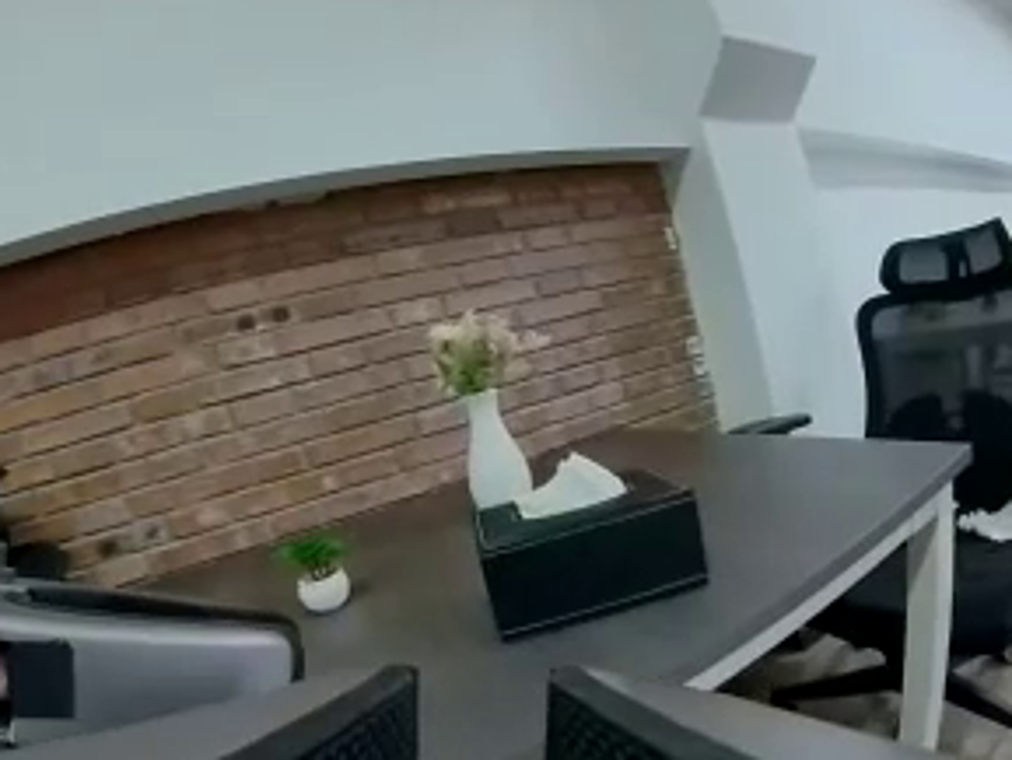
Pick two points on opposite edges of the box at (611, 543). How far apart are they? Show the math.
Real span: about 20.3 cm
Edge pixels: (483, 578), (700, 520)
Span in the image = sqrt((700 - 483)^2 + (578 - 520)^2) = 225 px
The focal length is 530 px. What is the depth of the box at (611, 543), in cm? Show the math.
Depth = focal length * real span / span in the image = 530 * 20.3 / 225 = 47.8 cm
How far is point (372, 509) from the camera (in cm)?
106.4
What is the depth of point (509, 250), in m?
1.197
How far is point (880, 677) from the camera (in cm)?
90.9
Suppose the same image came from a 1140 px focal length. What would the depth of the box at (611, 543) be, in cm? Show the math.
Depth = focal length * real span / span in the image = 1140 * 20.3 / 225 = 102.9 cm
